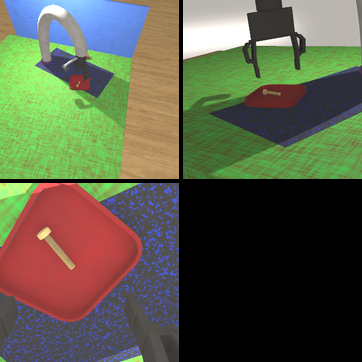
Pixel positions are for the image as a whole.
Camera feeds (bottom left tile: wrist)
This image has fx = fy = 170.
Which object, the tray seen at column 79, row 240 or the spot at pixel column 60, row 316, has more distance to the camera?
Probably the spot at pixel column 60, row 316.
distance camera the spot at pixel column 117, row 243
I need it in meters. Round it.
0.21 m.
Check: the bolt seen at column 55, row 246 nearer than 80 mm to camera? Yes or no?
No
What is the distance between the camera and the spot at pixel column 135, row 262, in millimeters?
Close to 206 mm.
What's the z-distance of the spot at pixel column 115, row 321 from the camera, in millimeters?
275 mm from the camera.
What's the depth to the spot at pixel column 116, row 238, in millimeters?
Roughly 202 mm.
